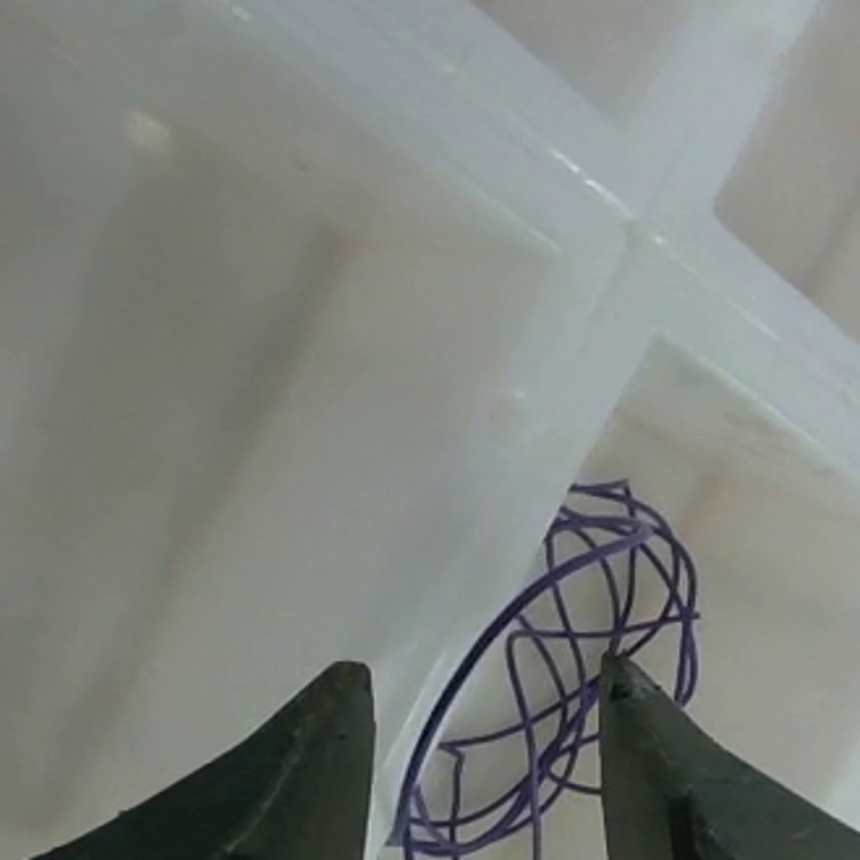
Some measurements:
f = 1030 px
<question>Along the approach direction, how far must the gripper still advance to reach the purple coil at [599, 612] in cm? Tell me briefly.</question>
<answer>Roughly 8.0 centimeters.</answer>
<question>How far is the purple coil at [599, 612] displaced sideways from the gripper fingers in cm? Answer in a sentence.</question>
<answer>My estimate is 3.1 centimeters right.</answer>
